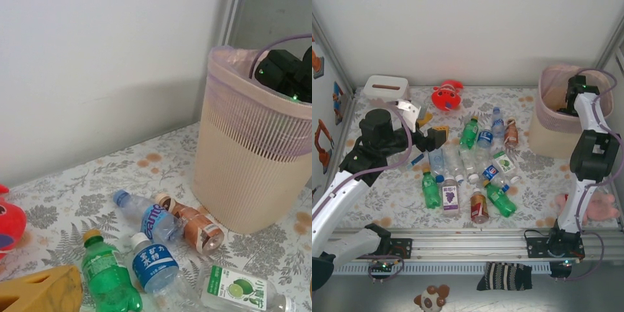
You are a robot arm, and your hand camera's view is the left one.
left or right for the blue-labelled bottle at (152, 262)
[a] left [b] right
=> [a]
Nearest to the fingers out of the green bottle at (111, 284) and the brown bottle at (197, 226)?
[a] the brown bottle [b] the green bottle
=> [b]
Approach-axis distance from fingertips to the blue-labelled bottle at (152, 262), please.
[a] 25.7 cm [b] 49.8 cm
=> [a]
